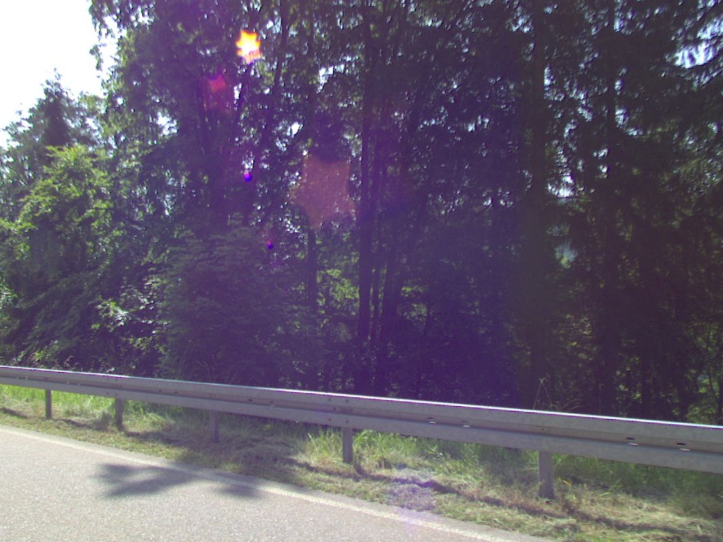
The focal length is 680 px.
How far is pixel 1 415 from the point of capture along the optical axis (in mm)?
10351

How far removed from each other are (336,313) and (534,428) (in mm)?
8404

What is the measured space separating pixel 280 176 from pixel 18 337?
14.9 meters

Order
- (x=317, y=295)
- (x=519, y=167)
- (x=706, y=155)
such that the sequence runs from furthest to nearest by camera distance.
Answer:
1. (x=706, y=155)
2. (x=317, y=295)
3. (x=519, y=167)

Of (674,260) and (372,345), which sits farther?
(372,345)

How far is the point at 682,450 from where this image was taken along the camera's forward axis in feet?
115

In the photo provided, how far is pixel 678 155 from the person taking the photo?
70.5ft

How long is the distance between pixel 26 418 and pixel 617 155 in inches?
778

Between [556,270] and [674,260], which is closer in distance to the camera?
[674,260]

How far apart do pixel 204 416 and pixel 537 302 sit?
1201 centimetres

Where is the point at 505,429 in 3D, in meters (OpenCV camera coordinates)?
(4.40, 4.78, 21.39)

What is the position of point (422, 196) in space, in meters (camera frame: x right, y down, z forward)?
(1.97, -2.37, 22.97)

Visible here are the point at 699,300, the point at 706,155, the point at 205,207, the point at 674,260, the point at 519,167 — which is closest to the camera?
the point at 519,167

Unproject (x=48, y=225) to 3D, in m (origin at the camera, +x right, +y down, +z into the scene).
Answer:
(-14.05, -2.02, 29.42)

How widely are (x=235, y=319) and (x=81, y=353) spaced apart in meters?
9.50

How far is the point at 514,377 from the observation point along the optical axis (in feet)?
75.0

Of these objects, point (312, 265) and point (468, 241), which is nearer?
point (468, 241)

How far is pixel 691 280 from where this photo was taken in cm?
2523

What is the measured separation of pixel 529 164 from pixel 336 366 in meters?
9.68

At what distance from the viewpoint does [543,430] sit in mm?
22911

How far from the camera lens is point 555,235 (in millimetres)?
22616

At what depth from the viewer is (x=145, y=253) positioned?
2137 centimetres

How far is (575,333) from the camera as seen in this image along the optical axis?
116 ft
